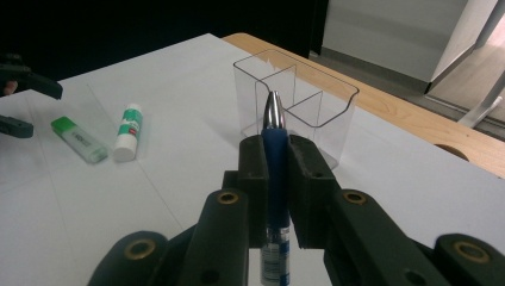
With x increasing rightward in the image, would sorting the list [the glue stick seen at [125, 148], the blue pen seen at [274, 134]] by ascending x leave it unchanged?
yes
After the wrist spins the camera 360 degrees about its viewing axis, where does the glue stick seen at [125, 148] appear, left or right?
left
